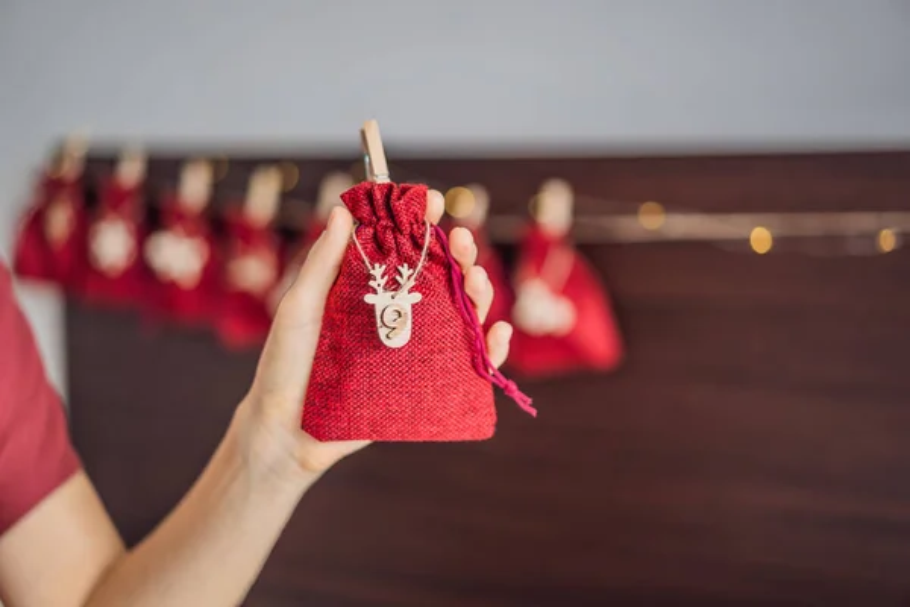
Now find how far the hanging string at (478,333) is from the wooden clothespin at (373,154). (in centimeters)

about 10.4 centimeters

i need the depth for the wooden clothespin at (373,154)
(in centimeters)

about 67.6 centimeters

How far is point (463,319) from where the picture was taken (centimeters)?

about 67.8 centimeters

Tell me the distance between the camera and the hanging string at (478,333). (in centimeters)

about 67.5 centimeters

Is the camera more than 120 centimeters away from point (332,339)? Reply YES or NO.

NO

